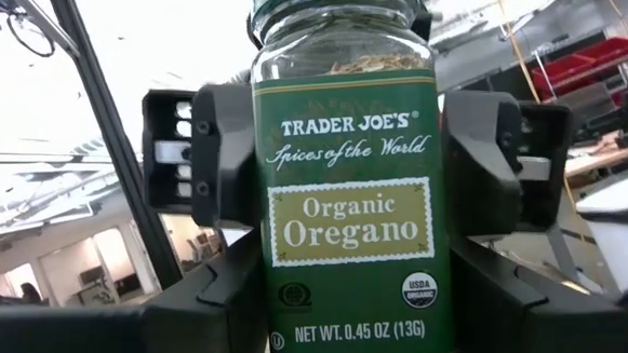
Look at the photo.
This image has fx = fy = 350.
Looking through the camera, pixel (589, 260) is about 2.35 m away.
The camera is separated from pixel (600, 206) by 1.76 m.
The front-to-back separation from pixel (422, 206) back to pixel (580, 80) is 3.96 m.
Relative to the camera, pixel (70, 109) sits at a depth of 3.57 m.
